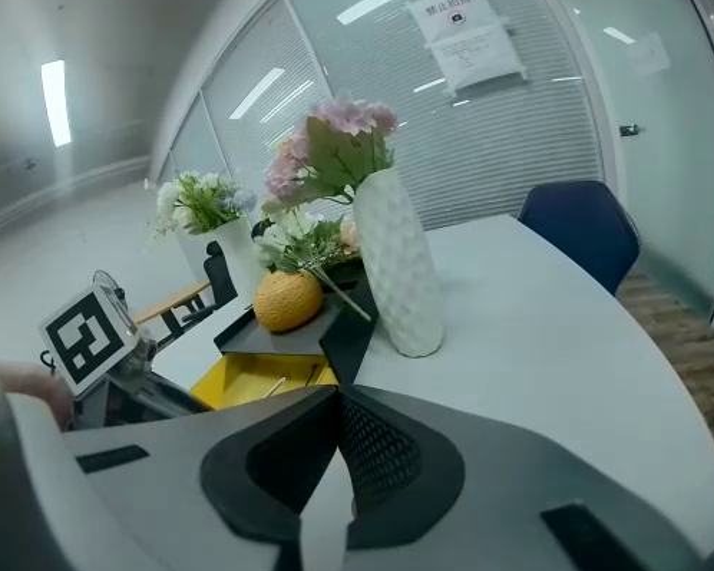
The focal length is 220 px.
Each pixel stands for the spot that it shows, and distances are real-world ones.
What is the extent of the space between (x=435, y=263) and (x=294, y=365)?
371 mm

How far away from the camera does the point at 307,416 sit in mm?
81

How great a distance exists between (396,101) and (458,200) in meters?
0.525

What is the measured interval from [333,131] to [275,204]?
0.287 feet

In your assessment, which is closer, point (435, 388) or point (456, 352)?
point (435, 388)

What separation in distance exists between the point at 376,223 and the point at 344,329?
120 mm

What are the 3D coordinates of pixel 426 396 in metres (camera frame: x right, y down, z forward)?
(0.069, 0.109, 0.198)

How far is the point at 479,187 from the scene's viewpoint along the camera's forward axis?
818 mm

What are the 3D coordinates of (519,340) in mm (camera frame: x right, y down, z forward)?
(184, 63, 212)

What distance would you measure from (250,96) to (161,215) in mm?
1436

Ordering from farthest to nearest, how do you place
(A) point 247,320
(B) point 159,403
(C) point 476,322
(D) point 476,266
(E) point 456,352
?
(D) point 476,266
(A) point 247,320
(C) point 476,322
(E) point 456,352
(B) point 159,403

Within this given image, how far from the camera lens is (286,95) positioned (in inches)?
37.70

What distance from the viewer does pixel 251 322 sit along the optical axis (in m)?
0.345

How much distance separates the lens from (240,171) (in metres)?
1.419

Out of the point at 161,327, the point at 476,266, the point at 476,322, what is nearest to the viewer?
the point at 476,322

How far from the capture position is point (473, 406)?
17.0 cm

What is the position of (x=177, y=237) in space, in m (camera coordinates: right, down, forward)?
(-2.875, -0.760, 2.754)

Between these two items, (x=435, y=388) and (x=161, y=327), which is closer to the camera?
(x=435, y=388)

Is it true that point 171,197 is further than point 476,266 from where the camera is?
No

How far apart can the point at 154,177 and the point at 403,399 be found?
4.225 m

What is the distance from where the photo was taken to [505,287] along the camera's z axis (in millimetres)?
309

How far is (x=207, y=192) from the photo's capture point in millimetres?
299

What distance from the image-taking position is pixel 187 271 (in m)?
2.888
